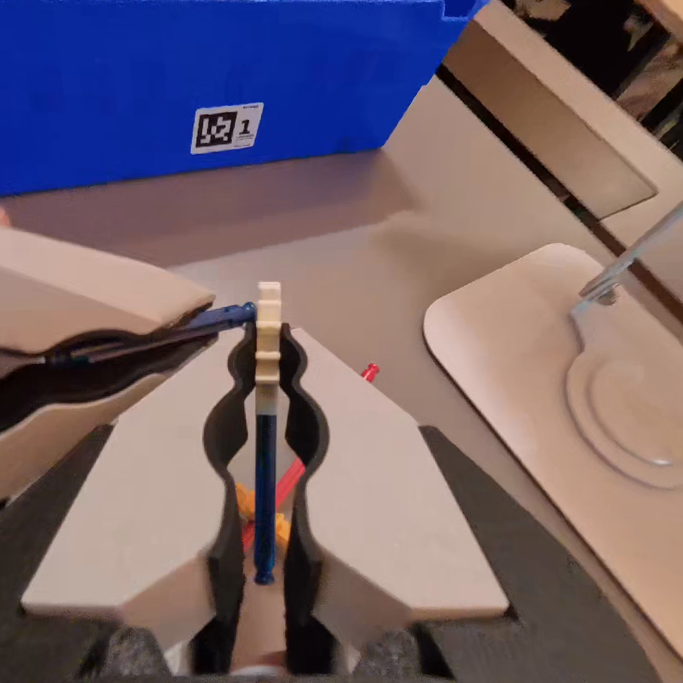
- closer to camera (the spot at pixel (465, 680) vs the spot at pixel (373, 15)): the spot at pixel (465, 680)
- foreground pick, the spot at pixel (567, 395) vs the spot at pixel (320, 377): the spot at pixel (320, 377)
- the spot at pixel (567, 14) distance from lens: 181 centimetres
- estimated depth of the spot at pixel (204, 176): 30 centimetres
